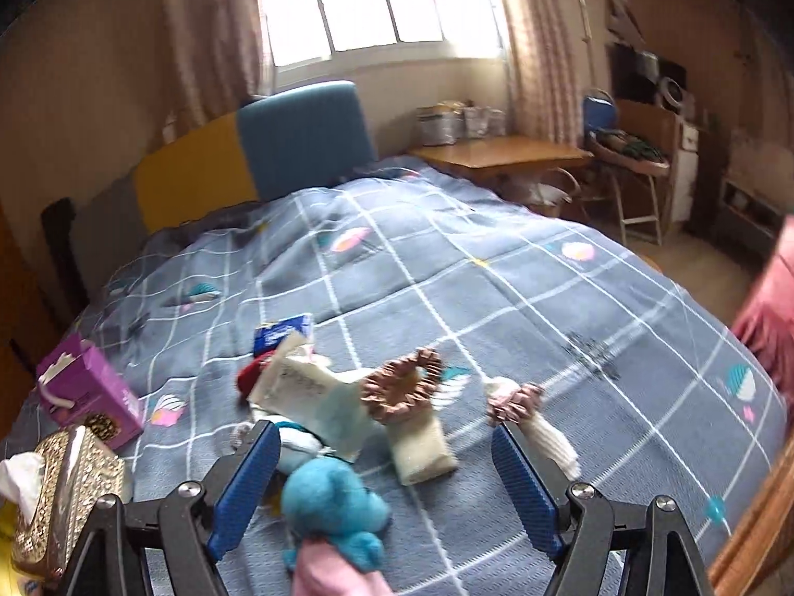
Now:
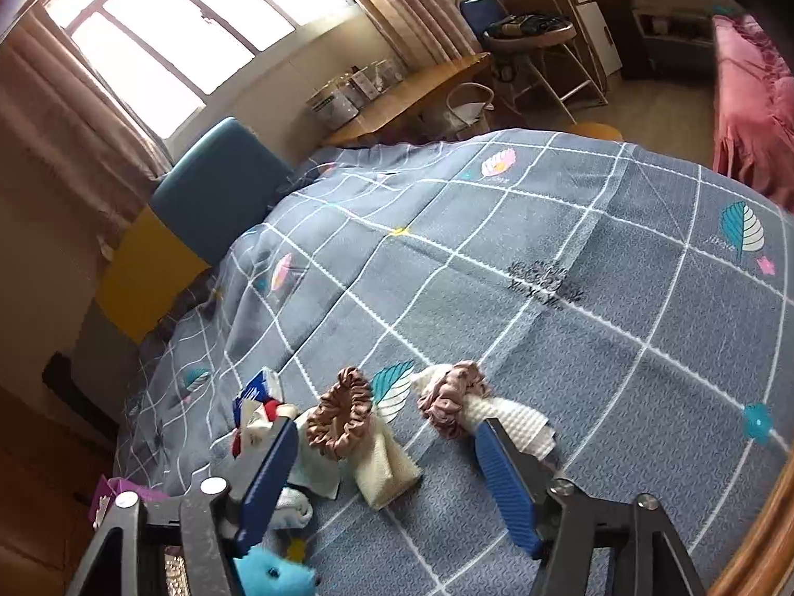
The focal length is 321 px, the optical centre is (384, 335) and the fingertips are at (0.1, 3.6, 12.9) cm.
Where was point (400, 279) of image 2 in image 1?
[470, 299]
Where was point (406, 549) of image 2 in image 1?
[423, 530]
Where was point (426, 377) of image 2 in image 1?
[499, 382]
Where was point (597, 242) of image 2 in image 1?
[639, 345]
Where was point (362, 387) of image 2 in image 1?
[438, 369]
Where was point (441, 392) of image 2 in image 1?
[517, 398]
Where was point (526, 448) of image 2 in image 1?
[562, 467]
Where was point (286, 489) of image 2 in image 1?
[310, 434]
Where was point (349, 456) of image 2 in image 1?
[393, 426]
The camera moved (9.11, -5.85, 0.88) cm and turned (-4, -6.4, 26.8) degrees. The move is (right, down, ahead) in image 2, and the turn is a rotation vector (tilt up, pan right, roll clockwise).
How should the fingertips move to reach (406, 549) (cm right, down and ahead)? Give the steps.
Same point in image 1: (423, 530)
Lens distortion: too large to triangulate
Estimated depth ≈ 19.1 cm
Right of the camera ≈ 1.6 cm
Down from the camera ≈ 15.2 cm
From the fingertips = (right, down, depth) − fingertips = (1.6, 15.2, 19.1) − (0.1, 3.6, 12.9) = (1.5, 11.6, 6.2) cm
Between the fingers? no
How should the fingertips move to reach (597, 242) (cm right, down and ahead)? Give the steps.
Same point in image 1: (639, 345)
Lens distortion: too large to triangulate
Estimated depth ≈ 22.5 cm
Right of the camera ≈ 18.5 cm
Down from the camera ≈ -8.1 cm
From the fingertips = (right, down, depth) − fingertips = (18.5, -8.1, 22.5) − (0.1, 3.6, 12.9) = (18.4, -11.7, 9.6) cm
Between the fingers? no
